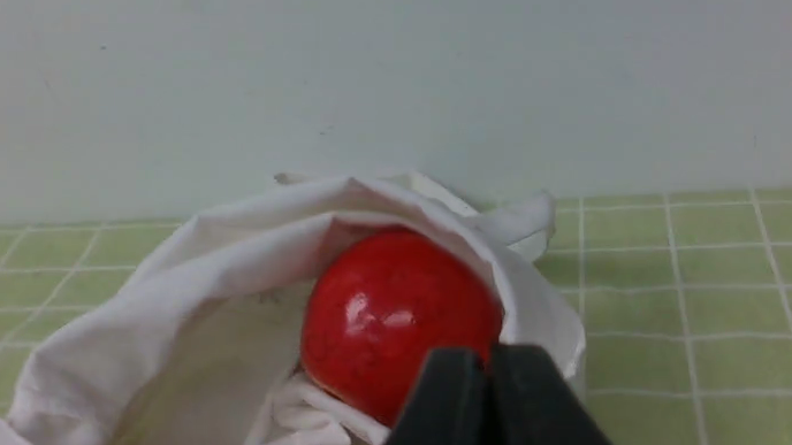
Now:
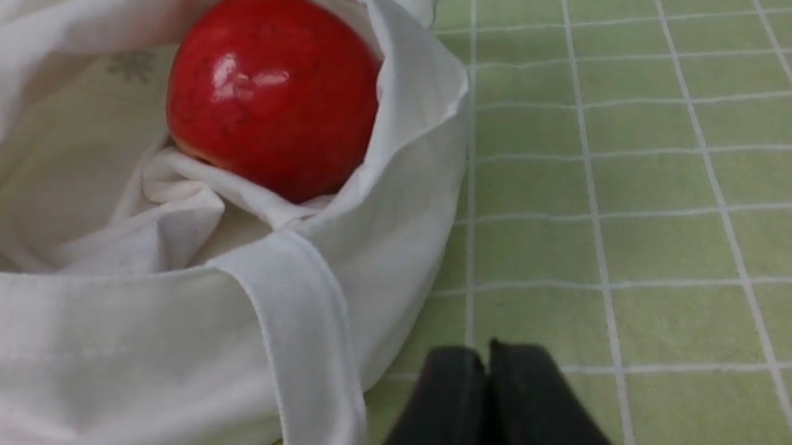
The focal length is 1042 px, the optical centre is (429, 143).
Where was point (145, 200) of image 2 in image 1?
[276, 426]
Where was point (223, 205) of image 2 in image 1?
[350, 439]
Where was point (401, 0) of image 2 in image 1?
[519, 245]
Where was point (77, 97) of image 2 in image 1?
[221, 331]
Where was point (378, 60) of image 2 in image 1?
[500, 313]
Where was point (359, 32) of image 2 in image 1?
[482, 281]
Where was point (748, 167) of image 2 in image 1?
out of view
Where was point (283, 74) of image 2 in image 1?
[410, 317]
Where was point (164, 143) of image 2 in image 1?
[294, 368]
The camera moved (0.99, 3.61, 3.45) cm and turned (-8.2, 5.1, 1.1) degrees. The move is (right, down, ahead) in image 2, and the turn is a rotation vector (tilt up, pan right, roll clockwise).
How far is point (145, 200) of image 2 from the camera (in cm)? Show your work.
Match in image 1: (276, 426)
Lens distortion: small
Corrected for the turn = (276, 426) rotated by (8.2, -5.1, -1.1) degrees = (189, 278)
Disparity in y = 278 - 200 = 78 px
Pixels from centre = 278 - 143 = 135 px
Depth = (focal length * move down - pixels from centre * move ahead) / disparity = (1042 * 3.61 - 135 * 3.45) / 78 = (3761.62 - 465.75) / 78 = 3295.87 / 78 = 42.3 cm
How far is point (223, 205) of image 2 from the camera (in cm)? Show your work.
Match in image 1: (350, 439)
Lens distortion: small
Corrected for the turn = (350, 439) rotated by (8.2, -5.1, -1.1) degrees = (264, 288)
Disparity in y = 288 - 205 = 83 px
Pixels from centre = 288 - 143 = 145 px
Depth = (focal length * move down - pixels from centre * move ahead) / disparity = (1042 * 3.61 - 145 * 3.45) / 83 = (3761.62 - 500.25) / 83 = 3261.37 / 83 = 39.3 cm
